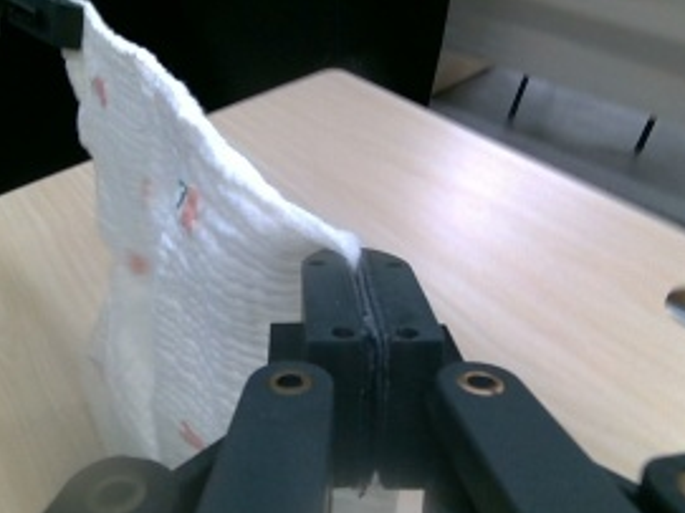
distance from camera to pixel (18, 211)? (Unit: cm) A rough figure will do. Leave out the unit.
56
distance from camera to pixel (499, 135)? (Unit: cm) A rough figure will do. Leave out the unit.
193
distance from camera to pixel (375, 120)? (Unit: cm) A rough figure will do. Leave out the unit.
68
